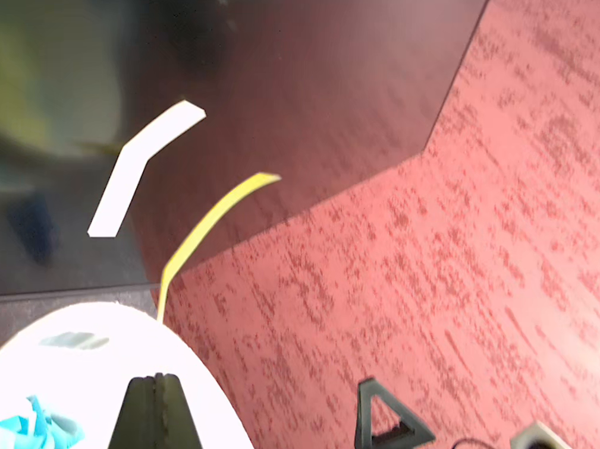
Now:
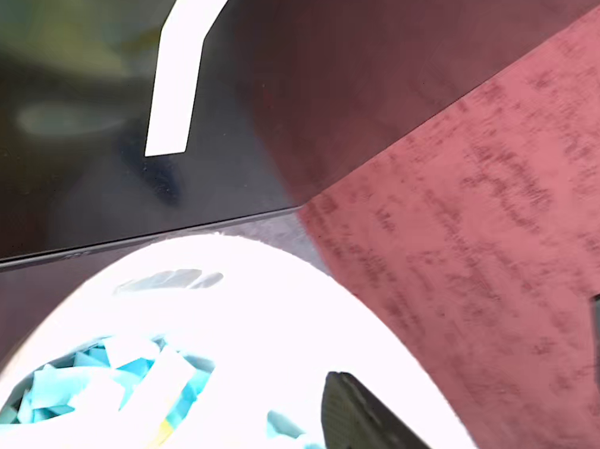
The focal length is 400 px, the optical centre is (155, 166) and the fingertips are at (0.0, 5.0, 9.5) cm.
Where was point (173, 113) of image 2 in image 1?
[112, 213]
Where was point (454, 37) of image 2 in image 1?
[288, 171]
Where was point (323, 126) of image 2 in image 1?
[186, 219]
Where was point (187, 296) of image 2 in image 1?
[72, 357]
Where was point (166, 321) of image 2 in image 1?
[47, 378]
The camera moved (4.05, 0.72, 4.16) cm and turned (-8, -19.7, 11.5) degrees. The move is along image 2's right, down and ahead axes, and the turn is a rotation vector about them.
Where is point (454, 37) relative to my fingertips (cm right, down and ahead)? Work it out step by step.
Same point in image 1: (288, 171)
Lens distortion: small, but non-square pixels can throw off triangulation
Estimated depth: about 23.3 cm
Right of the camera: about 17.4 cm
Down from the camera: about -7.1 cm
Offset = (right, down, depth) - fingertips = (17.4, -7.1, 23.3) - (0.0, 5.0, 9.5) = (17.4, -12.1, 13.8) cm
Is that point where the fingertips would close? no
